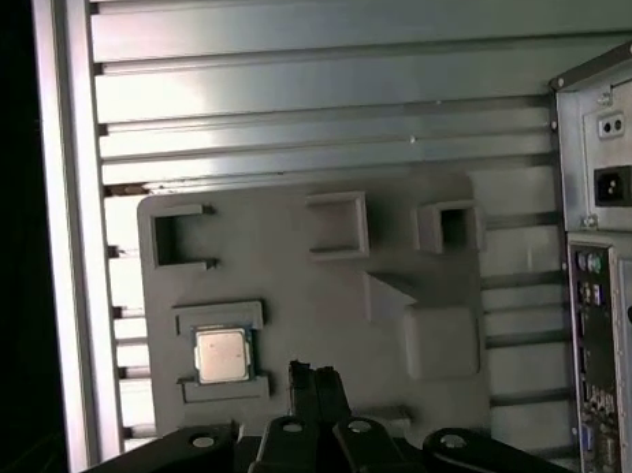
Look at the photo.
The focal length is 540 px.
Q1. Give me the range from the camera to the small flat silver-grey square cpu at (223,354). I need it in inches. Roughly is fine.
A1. The depth is 13 in.

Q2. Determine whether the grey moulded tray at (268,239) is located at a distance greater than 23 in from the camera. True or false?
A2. false

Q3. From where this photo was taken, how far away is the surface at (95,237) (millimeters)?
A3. 347 mm or so.

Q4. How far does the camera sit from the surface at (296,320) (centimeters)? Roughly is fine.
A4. That's 35 cm.

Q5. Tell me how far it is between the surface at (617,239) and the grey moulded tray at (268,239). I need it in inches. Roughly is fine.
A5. About 8 in, straight-line.

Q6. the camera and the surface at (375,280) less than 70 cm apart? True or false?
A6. true

